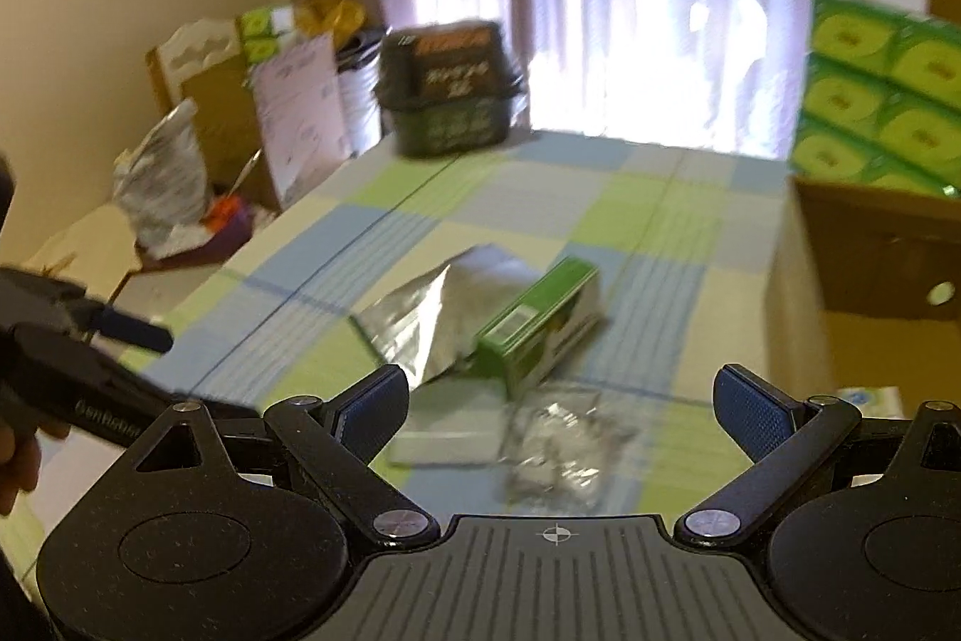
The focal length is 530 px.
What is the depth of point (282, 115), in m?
1.168
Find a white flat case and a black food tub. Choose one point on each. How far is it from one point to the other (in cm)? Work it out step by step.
White flat case: at (448, 444), depth ≈ 33.9 cm
Black food tub: at (448, 92), depth ≈ 65.9 cm
Gap in the image plane ≈ 33.7 cm
Depth gap = 65.9 - 33.9 = 32.0 cm
Distance = sqrt(gap in the image plane^2 + depth gap^2) = sqrt(33.7^2 + 32.0^2) = 46.5 cm
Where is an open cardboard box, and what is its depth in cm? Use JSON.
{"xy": [907, 263], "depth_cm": 38.5}
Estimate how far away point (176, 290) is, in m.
0.796
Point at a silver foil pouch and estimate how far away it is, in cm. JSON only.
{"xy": [423, 313], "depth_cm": 37.1}
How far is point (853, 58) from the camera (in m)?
0.534
